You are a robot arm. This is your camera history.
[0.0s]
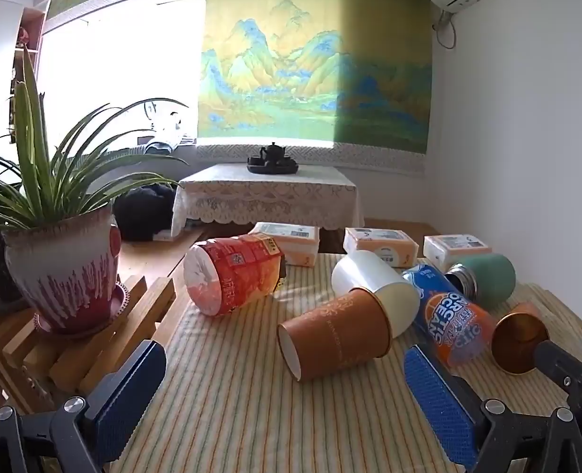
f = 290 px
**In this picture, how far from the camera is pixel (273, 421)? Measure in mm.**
193

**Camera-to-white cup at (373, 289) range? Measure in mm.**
271

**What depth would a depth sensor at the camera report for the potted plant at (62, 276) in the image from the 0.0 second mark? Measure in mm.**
230

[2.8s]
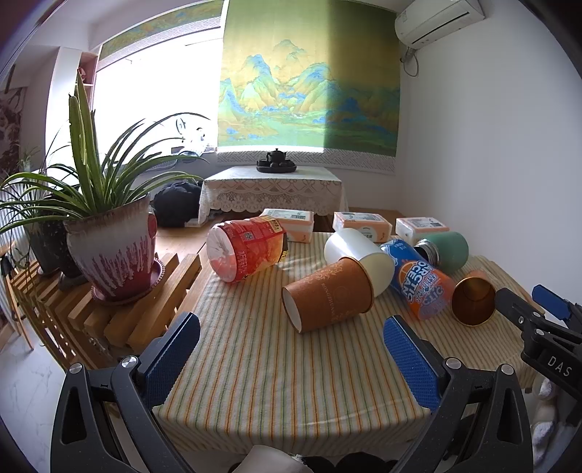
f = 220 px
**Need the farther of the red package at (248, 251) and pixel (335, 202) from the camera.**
pixel (335, 202)

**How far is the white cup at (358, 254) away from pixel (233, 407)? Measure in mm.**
219

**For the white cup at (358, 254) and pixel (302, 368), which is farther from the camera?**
white cup at (358, 254)

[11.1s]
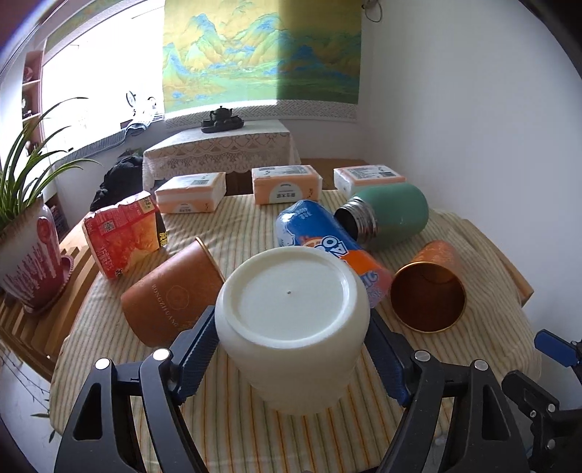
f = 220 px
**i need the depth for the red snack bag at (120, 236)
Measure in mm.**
191

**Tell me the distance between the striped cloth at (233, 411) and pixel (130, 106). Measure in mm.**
2768

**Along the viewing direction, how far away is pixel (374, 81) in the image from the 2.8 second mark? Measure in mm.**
1337

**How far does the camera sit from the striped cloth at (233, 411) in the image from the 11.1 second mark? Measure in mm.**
125

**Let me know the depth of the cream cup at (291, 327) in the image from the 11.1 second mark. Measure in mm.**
83

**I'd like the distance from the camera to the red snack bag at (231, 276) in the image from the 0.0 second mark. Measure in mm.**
287

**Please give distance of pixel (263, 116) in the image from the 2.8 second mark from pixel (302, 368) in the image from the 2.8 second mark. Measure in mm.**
1749

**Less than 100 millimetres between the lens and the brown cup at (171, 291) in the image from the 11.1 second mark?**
No

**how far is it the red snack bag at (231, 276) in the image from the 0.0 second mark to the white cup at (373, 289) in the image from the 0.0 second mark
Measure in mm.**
142

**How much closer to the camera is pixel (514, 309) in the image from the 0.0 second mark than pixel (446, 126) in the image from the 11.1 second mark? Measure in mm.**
510

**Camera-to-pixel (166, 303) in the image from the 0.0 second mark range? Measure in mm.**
402

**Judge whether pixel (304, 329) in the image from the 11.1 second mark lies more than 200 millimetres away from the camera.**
No

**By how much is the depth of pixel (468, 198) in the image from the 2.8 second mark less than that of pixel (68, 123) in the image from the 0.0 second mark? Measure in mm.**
912

